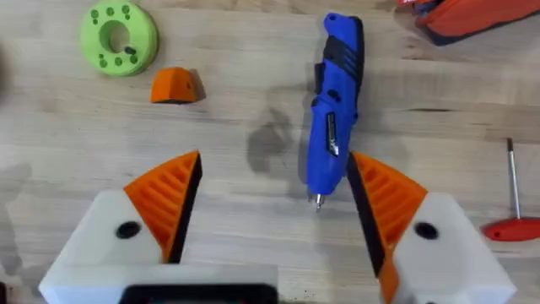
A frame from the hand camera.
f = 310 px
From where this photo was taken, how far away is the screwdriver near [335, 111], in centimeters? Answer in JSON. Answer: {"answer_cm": 33.8}
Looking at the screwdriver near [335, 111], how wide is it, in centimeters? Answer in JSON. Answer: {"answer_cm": 5.3}
